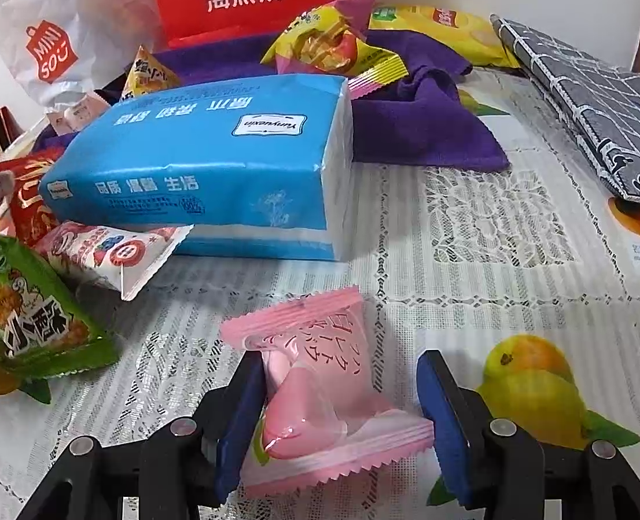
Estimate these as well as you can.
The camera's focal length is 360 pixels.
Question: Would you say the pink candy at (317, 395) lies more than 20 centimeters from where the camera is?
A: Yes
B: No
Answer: B

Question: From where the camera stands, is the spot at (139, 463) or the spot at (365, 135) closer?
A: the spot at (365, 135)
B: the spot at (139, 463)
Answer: B

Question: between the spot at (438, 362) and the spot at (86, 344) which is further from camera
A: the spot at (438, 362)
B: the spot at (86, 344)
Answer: B

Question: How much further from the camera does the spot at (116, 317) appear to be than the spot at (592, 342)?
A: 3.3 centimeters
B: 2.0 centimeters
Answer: A

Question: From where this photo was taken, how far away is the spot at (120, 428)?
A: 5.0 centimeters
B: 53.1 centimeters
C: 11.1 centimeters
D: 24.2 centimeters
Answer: C

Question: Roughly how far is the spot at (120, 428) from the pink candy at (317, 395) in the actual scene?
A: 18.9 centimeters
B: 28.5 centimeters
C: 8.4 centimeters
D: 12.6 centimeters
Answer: C

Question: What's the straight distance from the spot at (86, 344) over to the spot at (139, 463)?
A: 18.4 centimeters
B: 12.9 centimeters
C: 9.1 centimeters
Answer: C

